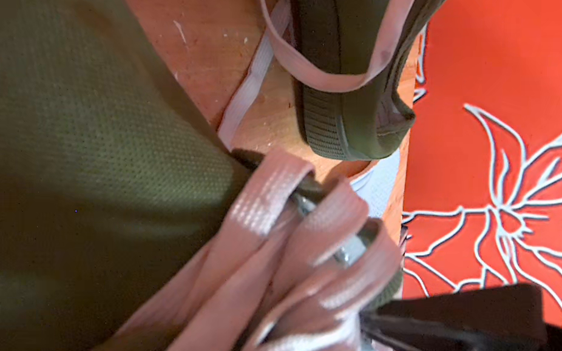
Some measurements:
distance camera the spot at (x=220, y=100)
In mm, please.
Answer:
That's 196 mm.
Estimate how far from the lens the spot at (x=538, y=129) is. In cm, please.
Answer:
59.7 cm.
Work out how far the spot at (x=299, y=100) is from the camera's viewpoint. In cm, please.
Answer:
26.9 cm, roughly.
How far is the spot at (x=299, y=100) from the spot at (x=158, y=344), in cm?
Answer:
Around 19.1 cm.
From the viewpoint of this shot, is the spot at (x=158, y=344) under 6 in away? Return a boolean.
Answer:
True
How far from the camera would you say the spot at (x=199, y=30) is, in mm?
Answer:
Approximately 174 mm.
